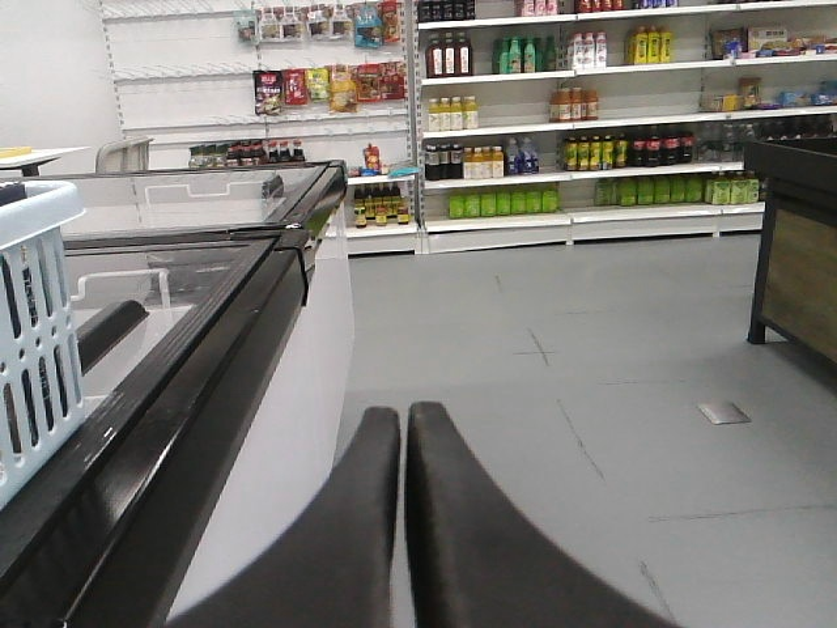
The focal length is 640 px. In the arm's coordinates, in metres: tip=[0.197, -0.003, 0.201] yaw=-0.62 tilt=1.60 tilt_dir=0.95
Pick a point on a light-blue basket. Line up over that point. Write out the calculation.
Light-blue basket: at (32, 334)
Where the gripper would land: below the picture
Gap right in the picture ≈ -0.198 m
Gap up in the picture ≈ 0.220 m
Picture right, in the arm's axes = (cos(yaw), sin(yaw)) = (cos(-0.62), sin(-0.62)) = (0.814, -0.581)
Picture up, in the arm's axes = (-sin(yaw), cos(yaw)) = (0.581, 0.814)
Move = gap right * picture right + gap up * picture up = -0.198 * (0.814, -0.581) + 0.220 * (0.581, 0.814) = (-0.033, 0.294) m
Target = tip + move = (0.197, -0.003) + (-0.033, 0.294) = (0.164, 0.291) m
Distance to move = sqrt((-0.033)^2 + 0.294^2) = 0.296 m
Lined up already (within 0.02 m)? 0.296 >= 0.02, so no
